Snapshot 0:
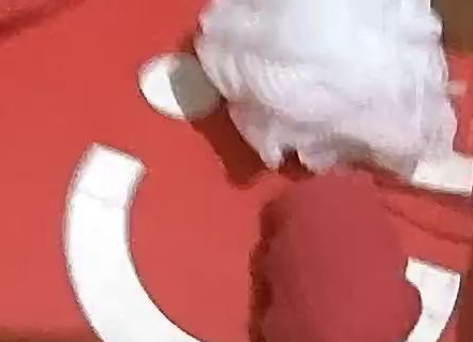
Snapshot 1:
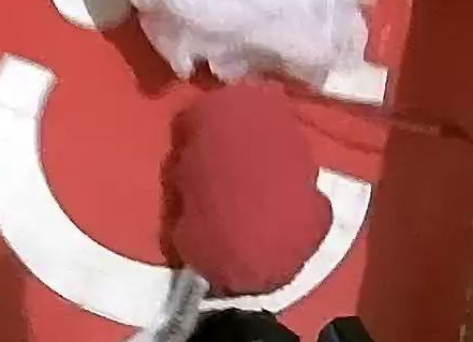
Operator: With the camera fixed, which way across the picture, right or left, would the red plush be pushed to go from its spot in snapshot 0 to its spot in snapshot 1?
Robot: left
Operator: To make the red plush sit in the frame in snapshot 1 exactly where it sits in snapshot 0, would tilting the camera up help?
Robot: yes
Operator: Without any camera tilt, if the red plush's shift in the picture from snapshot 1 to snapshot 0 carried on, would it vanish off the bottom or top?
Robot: bottom
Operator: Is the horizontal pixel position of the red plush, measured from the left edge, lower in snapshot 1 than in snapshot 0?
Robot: yes
